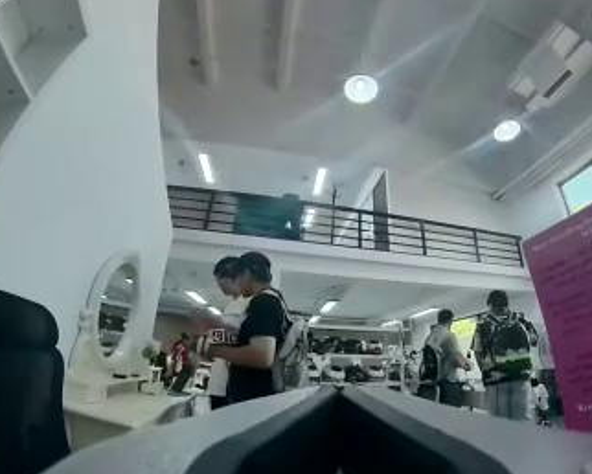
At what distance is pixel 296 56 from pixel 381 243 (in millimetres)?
3363

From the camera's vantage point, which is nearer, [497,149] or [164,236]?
[164,236]

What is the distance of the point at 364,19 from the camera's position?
341.5 cm

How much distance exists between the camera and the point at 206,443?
0.065 m

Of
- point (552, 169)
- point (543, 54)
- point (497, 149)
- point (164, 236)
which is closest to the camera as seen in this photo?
point (164, 236)

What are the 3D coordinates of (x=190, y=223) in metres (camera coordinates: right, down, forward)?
(-1.714, -0.231, 4.440)

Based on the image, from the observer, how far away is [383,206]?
16.225 feet

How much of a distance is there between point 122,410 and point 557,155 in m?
6.331

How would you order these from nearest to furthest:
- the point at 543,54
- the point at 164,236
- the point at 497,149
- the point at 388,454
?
the point at 388,454 → the point at 164,236 → the point at 543,54 → the point at 497,149

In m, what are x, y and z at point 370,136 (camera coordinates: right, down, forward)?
(1.372, -1.915, 4.987)

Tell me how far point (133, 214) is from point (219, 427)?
6.172ft

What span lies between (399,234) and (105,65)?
441.1 centimetres

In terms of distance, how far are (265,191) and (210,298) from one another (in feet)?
7.287

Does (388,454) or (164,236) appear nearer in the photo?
(388,454)

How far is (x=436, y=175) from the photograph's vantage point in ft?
17.198

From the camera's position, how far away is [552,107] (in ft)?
10.642

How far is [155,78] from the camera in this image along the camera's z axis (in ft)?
5.243

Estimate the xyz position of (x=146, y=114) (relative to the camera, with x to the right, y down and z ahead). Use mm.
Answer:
(-941, -760, 1593)

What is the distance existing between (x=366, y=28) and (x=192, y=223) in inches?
158.45

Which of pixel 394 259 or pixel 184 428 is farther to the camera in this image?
pixel 394 259

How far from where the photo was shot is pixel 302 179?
519.2 centimetres

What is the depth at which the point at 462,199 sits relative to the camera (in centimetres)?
498.7

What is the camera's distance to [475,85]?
12.142 feet
